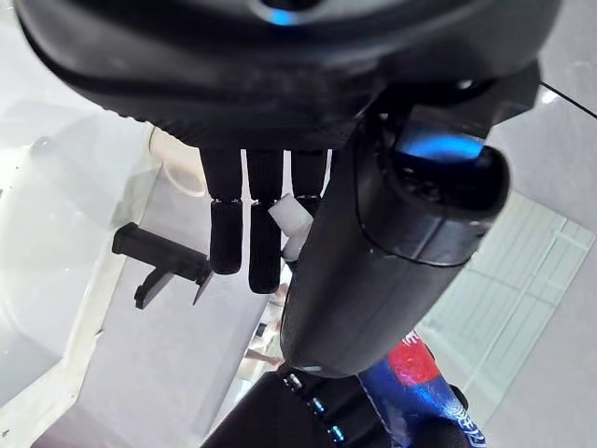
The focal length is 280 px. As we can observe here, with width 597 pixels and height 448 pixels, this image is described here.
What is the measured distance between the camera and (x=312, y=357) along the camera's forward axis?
0.254 ft

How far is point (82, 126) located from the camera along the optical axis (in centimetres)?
41.9

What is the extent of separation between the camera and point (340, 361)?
0.076 meters

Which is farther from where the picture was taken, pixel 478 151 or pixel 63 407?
pixel 63 407

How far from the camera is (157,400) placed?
62.5cm

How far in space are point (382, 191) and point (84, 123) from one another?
1.734ft

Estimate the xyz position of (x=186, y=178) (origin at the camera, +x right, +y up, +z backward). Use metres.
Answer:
(-0.221, 0.098, -0.495)

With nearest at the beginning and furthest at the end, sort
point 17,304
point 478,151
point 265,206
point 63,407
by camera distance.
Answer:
point 478,151, point 265,206, point 17,304, point 63,407

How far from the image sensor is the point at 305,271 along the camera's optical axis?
71 mm

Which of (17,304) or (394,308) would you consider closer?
(394,308)

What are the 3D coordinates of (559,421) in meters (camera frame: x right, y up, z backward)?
(0.597, -0.452, -0.676)

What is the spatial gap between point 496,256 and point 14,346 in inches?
35.36

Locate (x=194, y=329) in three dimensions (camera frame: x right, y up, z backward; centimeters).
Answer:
(-25.4, -20.4, -60.9)

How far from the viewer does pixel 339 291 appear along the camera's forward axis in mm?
63

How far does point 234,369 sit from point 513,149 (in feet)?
2.466

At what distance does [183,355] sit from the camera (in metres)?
0.615

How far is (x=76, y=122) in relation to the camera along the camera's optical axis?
40.8 cm

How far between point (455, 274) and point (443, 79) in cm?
3.7

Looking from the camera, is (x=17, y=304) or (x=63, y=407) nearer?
(x=17, y=304)

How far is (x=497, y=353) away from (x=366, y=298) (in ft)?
2.470

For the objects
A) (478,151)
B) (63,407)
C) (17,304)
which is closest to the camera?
(478,151)

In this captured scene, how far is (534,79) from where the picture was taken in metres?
0.049

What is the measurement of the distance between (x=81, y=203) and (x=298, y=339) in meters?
0.528
